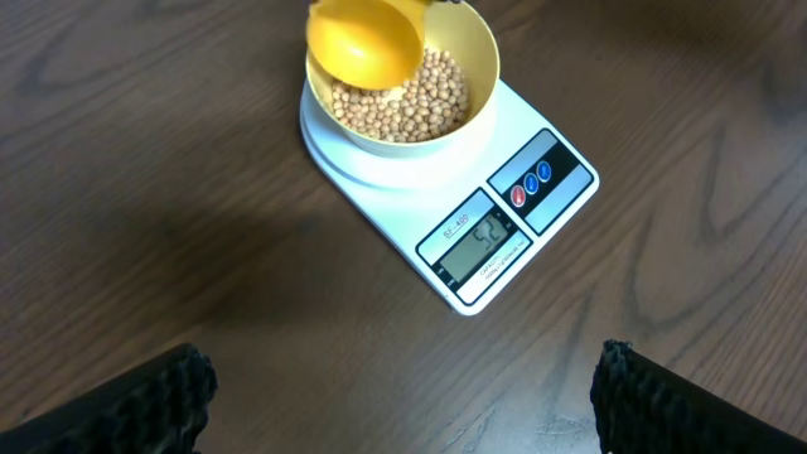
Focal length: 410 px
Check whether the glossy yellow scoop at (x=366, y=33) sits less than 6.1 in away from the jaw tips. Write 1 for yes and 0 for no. 0
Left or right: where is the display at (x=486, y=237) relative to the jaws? That's right.
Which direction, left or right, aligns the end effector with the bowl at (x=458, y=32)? I'm going with right.
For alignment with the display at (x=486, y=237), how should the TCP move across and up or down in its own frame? Move 56 mm right and 61 mm down.
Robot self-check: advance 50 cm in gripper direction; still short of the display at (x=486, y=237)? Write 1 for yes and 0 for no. 0
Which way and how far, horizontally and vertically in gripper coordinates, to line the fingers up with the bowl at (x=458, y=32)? Move 36 mm right and 69 mm up.
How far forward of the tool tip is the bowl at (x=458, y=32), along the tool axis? Estimated 239 mm.
